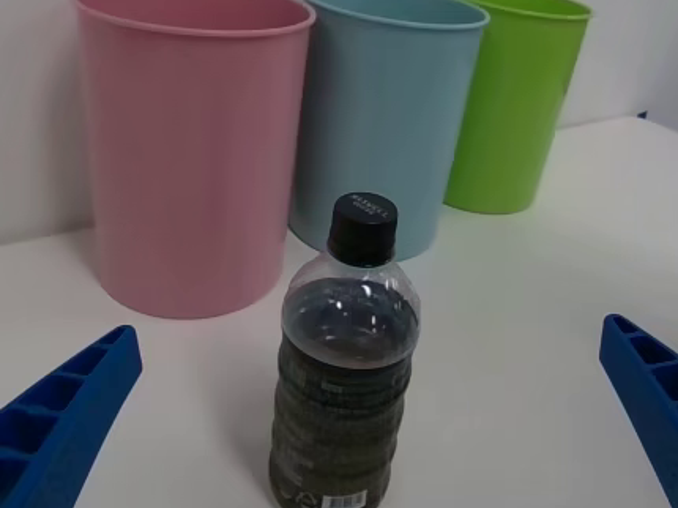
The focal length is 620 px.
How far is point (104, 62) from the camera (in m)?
0.39
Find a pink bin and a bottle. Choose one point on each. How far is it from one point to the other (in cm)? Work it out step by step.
Pink bin: pixel (189, 147), depth ≈ 40.9 cm
Bottle: pixel (346, 366), depth ≈ 28.2 cm
Offset in the image plane ≈ 15.0 cm
Depth offset = 40.9 − 28.2 = 12.7 cm
Distance = √(offset in the image plane² + depth offset²) = √(15.0² + 12.7²) = 19.7 cm
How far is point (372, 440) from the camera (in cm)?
30.7
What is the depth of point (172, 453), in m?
0.36
